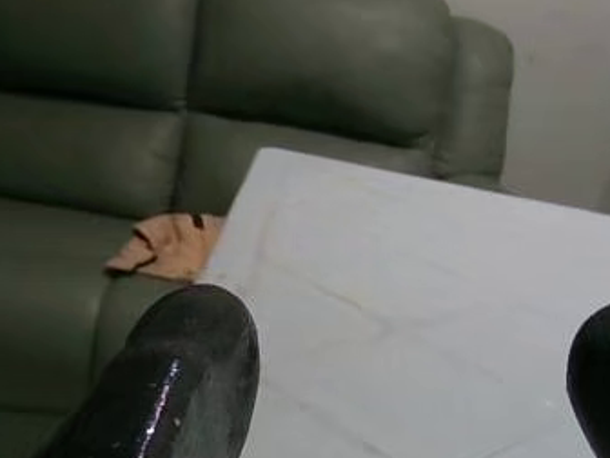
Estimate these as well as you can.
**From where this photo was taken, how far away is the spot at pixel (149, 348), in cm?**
8.1 centimetres

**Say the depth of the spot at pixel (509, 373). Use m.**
0.409 metres

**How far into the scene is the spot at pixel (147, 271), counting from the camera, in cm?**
102.9 centimetres

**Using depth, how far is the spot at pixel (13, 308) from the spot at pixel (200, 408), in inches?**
37.1 inches

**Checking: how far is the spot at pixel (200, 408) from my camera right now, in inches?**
2.9 inches

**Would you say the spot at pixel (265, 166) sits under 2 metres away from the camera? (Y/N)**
Y

